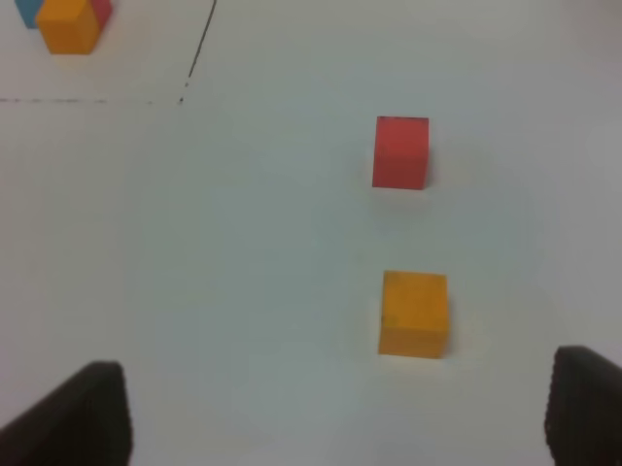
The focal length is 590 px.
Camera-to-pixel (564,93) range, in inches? 21.3 inches
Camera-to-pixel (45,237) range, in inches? 17.2 inches
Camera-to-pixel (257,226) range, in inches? 17.4 inches
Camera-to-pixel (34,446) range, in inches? 3.4 inches
